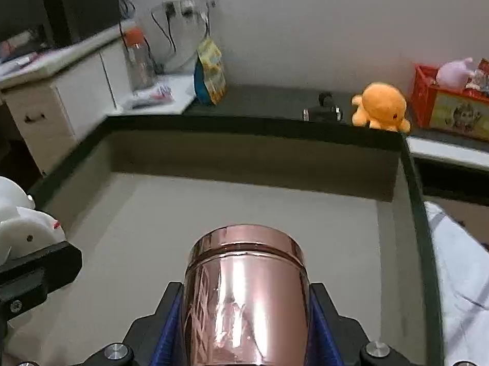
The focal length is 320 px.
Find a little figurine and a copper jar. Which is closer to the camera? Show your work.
Little figurine: pixel (383, 106), depth ≈ 84.2 cm
Copper jar: pixel (245, 308), depth ≈ 8.8 cm
Comparison: 8.8 < 84.2
Closer to the camera: copper jar
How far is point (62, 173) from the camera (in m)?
0.24
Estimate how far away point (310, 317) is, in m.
0.10
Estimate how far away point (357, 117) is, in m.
0.91
